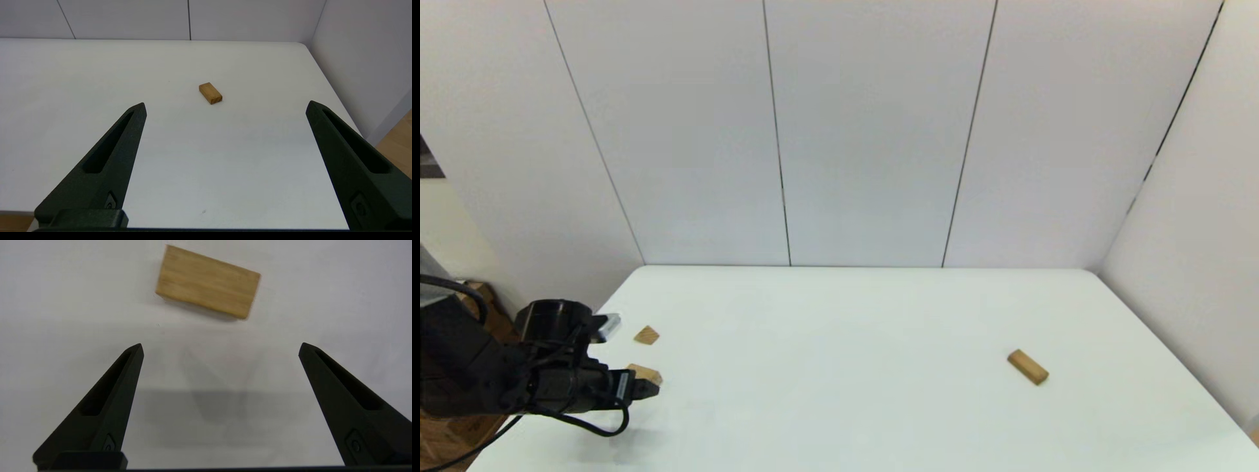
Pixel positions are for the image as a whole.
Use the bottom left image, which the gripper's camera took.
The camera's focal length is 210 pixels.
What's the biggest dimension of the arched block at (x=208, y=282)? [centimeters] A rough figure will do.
around 6 centimeters
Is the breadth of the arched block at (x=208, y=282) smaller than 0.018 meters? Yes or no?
no
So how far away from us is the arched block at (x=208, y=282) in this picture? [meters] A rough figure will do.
around 0.12 meters
